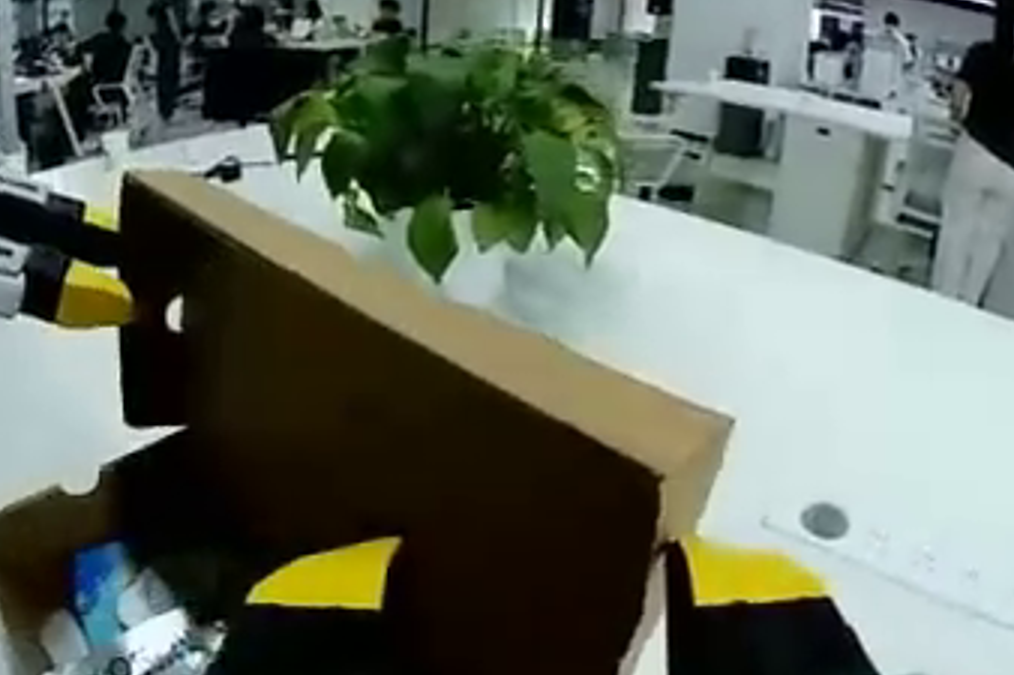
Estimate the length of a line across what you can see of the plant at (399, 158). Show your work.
Actual size ≈ 35.5 cm
Edges: (278, 148), (616, 177)
Size in the image = √((616 − 278)² + (177 − 148)²) = 339 px
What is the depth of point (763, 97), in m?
3.243
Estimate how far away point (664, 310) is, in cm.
73.3
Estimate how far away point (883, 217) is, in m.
2.921
